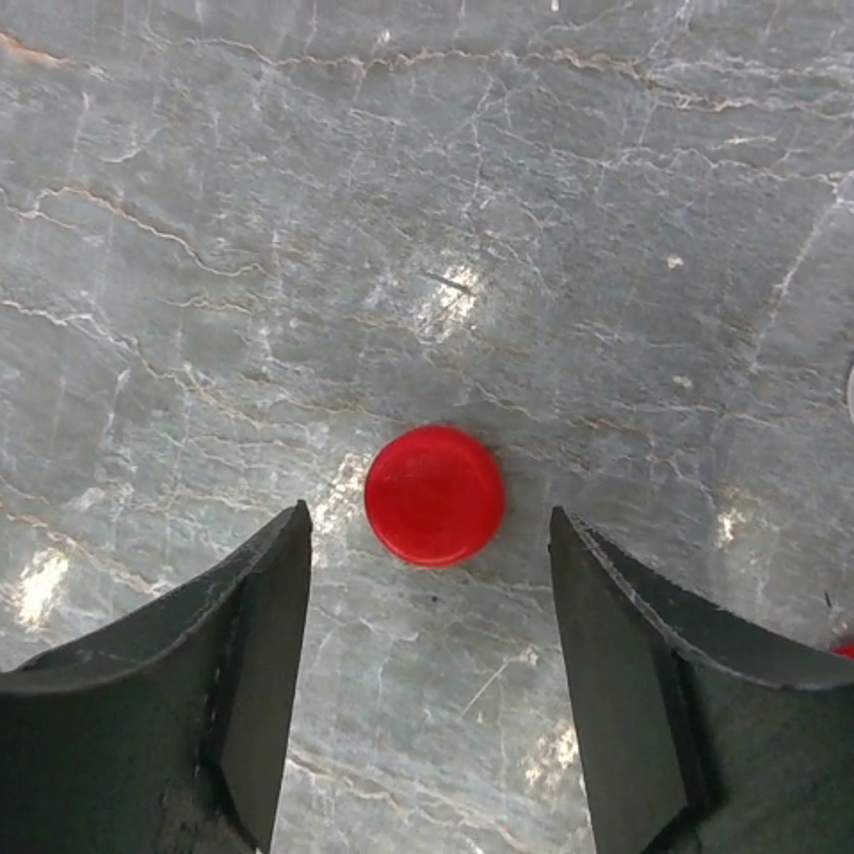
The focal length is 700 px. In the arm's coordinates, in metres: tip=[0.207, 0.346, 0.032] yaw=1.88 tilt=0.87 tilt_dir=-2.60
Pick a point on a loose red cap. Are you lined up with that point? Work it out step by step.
Loose red cap: pixel (436, 497)
Going straight down, the gripper lands at: (441, 520)
Offset right in the picture ≈ 0.000 m
Offset up in the picture ≈ 0.005 m
Picture right, in the arm's axes = (cos(yaw), sin(yaw)) = (cos(1.88), sin(1.88)) = (-0.304, 0.953)
Picture up, in the arm's axes = (-sin(yaw), cos(yaw)) = (-0.953, -0.304)
Move = offset right × picture right + offset up × picture up = 0.000 × (-0.304, 0.953) + 0.005 × (-0.953, -0.304) = (-0.005, -0.002) m
Goal = tip + move = (0.207, 0.346) + (-0.005, -0.002) = (0.202, 0.344) m
Distance to move = √((-0.005)² + (-0.002)²) = 0.005 m
Lined up (within 0.02 m)? 0.005 < 0.02, so yes
